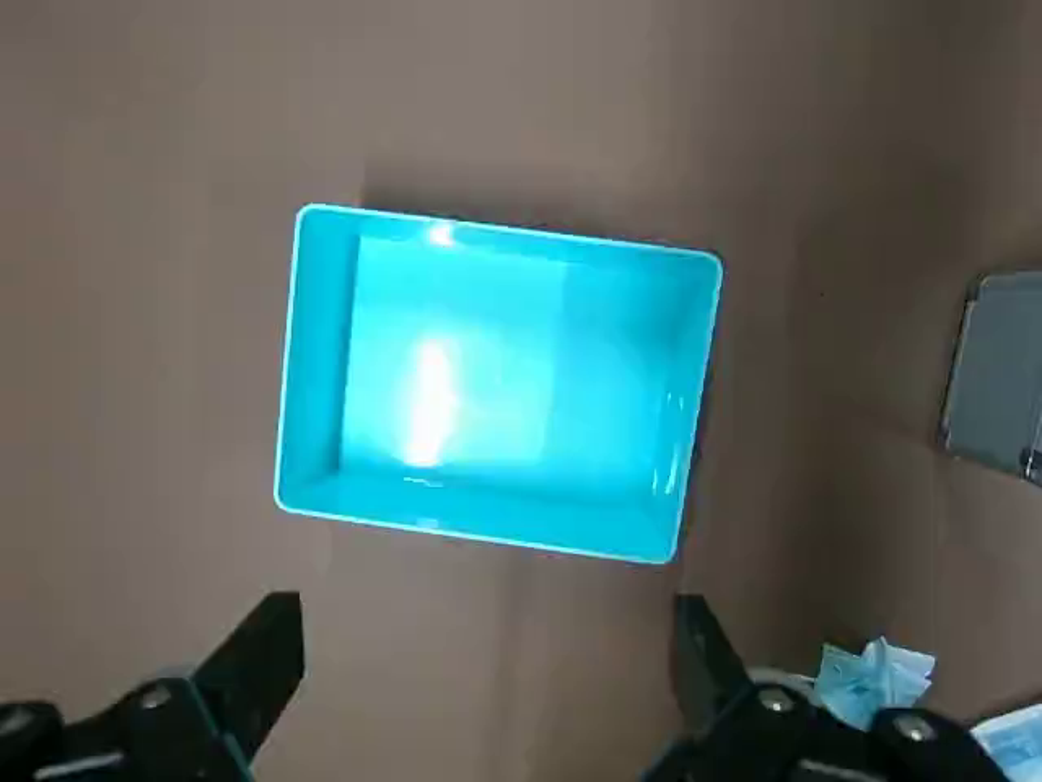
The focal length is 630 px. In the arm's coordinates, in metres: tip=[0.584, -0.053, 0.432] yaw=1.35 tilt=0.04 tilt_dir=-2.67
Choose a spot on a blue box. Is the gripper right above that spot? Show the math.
Blue box: pixel (497, 382)
Spot straight below the gripper: (534, 410)
Offset right in the picture ~ -0.034 m
Offset up in the picture ~ 0.026 m
Picture right, in the arm's axes = (cos(yaw), sin(yaw)) = (cos(1.35), sin(1.35)) = (0.219, 0.976)
Picture up, in the arm's axes = (-sin(yaw), cos(yaw)) = (-0.976, 0.219)
Move = offset right * picture right + offset up * picture up = -0.034 * (0.219, 0.976) + 0.026 * (-0.976, 0.219) = (-0.033, -0.027) m
New position = tip + move = (0.584, -0.053) + (-0.033, -0.027) = (0.551, -0.080) m
Length of the move = sqrt((-0.033)**2 + (-0.027)**2) = 0.043 m
Lined up (within 0.02 m)? 0.043 >= 0.02, so no
